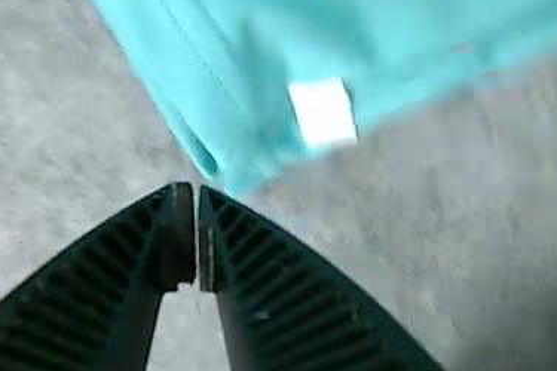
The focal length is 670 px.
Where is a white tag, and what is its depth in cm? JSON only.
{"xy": [323, 113], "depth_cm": 18.7}
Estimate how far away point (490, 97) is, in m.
0.186
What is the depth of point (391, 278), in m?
0.206
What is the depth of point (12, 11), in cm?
19.2
